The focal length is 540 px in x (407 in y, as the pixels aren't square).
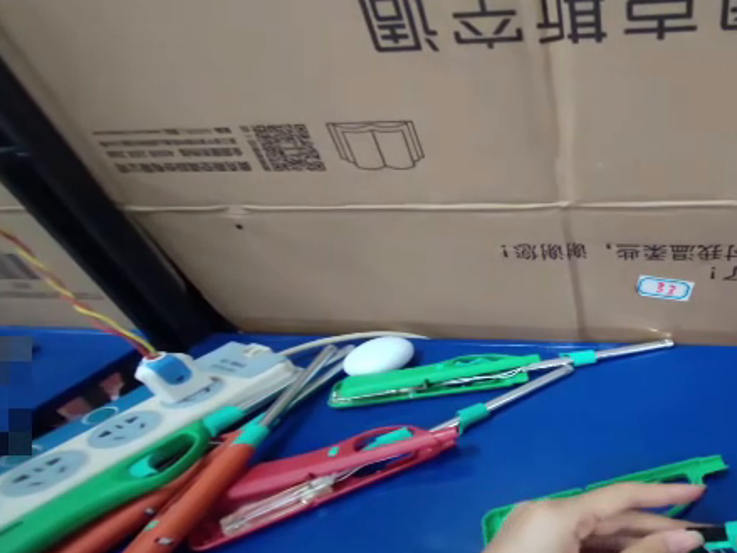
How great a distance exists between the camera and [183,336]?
0.625 meters

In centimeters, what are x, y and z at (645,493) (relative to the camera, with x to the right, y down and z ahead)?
(12.3, 13.8, 22.3)

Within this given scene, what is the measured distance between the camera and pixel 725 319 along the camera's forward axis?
1.213ft

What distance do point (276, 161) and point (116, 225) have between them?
0.185 m

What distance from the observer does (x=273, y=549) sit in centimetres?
34.4

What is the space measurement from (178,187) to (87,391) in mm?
286

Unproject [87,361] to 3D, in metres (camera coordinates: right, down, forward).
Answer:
(-0.245, 0.112, 0.668)

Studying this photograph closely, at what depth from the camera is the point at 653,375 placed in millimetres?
384

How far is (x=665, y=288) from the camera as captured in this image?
0.372 m

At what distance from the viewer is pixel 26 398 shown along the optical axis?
62.7 centimetres

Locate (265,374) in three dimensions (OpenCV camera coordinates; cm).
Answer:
(-7.3, 10.2, 48.6)

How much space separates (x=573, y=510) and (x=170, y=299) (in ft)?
1.561

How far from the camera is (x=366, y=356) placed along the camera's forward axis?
48.6 centimetres

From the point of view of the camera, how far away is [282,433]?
0.445 m

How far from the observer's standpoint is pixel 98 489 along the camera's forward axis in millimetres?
404
